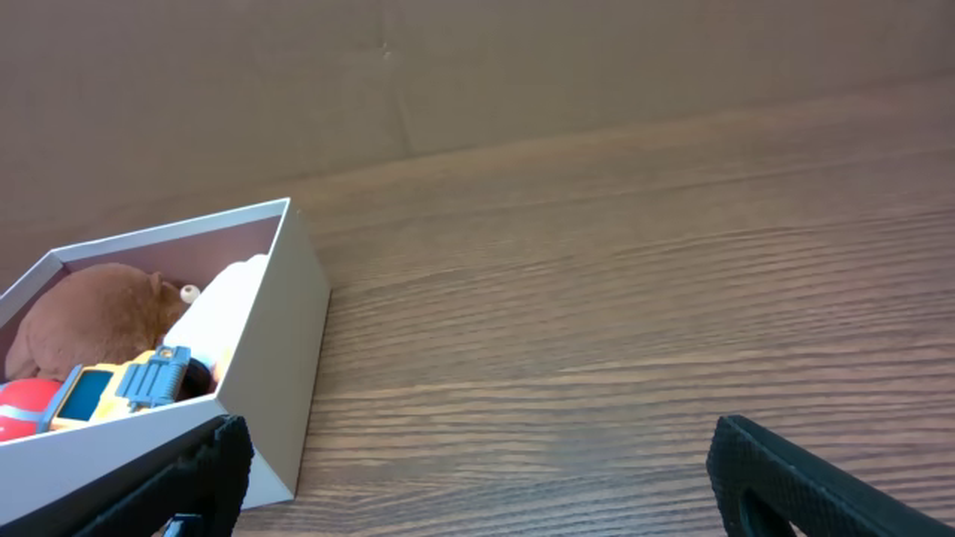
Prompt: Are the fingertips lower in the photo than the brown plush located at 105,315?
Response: Yes

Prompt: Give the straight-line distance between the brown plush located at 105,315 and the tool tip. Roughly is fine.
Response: About 33 cm

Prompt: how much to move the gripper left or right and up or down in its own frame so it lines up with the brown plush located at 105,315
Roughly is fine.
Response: Left: 24 cm, then down: 9 cm

